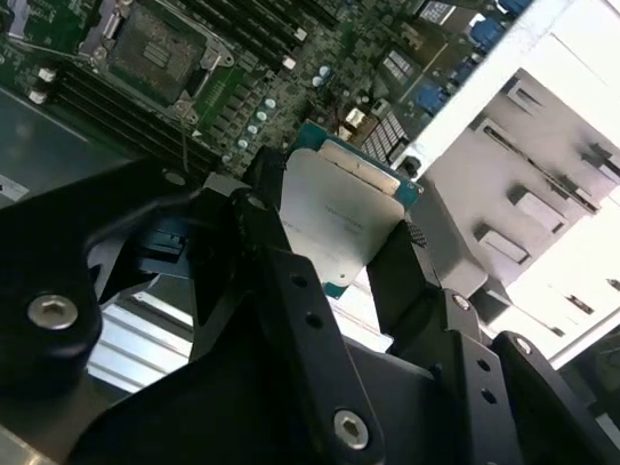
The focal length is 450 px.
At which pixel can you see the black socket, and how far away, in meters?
[153, 42], 0.338 meters

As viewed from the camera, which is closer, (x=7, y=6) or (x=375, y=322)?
(x=7, y=6)

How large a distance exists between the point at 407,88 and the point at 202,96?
0.177 metres

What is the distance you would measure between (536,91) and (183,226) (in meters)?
0.345

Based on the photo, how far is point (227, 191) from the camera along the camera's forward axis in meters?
0.124

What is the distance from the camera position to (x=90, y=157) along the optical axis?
14.18 inches

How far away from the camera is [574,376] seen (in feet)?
5.045

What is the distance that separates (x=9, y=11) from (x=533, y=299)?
1.797ft

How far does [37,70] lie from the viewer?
1.152 feet

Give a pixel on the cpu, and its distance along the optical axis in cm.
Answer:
(336, 216), 15.0 cm

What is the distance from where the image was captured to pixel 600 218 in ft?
1.446

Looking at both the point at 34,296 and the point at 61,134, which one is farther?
the point at 61,134

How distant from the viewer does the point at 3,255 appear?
0.220 ft

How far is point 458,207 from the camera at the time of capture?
427 millimetres

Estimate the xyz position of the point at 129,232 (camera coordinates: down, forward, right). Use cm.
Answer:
(0.0, 9.2, -3.7)

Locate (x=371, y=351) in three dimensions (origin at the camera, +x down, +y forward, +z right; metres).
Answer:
(0.024, 0.092, 0.012)

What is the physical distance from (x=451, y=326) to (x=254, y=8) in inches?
11.77

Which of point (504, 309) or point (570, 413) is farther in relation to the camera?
point (504, 309)

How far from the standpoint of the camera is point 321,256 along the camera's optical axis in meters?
0.157
